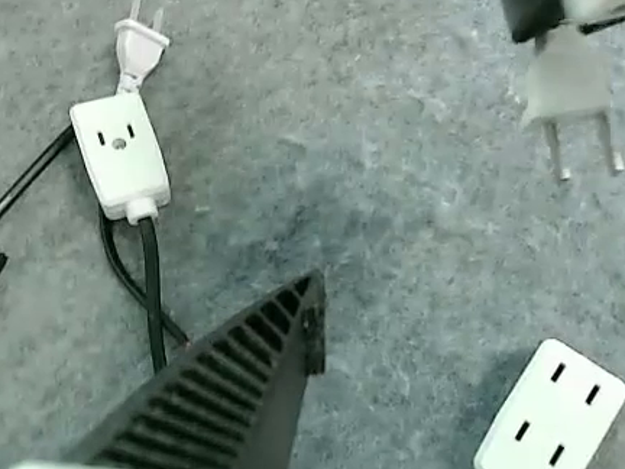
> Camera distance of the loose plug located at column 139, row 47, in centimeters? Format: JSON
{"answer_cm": 29.6}
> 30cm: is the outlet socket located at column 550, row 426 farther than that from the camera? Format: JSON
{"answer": false}
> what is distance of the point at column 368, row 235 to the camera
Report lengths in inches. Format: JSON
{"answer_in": 10.0}
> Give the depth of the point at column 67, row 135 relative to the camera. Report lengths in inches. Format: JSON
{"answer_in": 11.7}
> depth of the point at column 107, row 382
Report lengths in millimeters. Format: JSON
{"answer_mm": 254}
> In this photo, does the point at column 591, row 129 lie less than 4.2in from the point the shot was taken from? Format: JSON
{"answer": false}
